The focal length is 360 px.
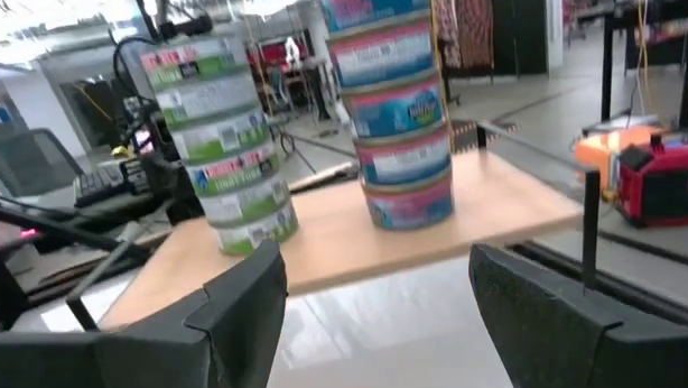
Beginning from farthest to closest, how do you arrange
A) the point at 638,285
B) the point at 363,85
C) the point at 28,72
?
the point at 28,72 → the point at 638,285 → the point at 363,85

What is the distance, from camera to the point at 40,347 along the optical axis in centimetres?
3.5

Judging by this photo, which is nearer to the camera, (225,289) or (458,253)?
(225,289)

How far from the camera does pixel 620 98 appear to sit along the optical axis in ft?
10.76

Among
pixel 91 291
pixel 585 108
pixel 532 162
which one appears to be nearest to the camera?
pixel 91 291

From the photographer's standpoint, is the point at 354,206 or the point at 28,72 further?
the point at 28,72

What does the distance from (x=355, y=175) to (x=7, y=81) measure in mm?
5017

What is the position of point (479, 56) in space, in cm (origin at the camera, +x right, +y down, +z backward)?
(192.8, -195.9, -514.0)

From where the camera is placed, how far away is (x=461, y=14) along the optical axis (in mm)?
4982

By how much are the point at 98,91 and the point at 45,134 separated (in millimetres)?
2349

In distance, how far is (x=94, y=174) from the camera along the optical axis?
49.97 inches

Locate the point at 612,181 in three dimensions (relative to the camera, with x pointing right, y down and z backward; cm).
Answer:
(151.0, -7.2, -200.1)

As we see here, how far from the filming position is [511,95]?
458.8 cm

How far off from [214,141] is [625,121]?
329.4cm

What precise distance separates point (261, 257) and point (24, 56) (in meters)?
5.66

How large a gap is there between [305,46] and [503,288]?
5328mm

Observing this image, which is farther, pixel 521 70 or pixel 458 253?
pixel 521 70

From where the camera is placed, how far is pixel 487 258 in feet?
0.30

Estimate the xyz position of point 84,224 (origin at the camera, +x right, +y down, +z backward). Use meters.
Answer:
(-0.658, 0.078, -0.918)

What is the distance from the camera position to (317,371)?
1.255 feet

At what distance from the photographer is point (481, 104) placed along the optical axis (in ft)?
14.85

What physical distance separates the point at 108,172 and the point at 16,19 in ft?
14.58

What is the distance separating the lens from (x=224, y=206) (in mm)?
324
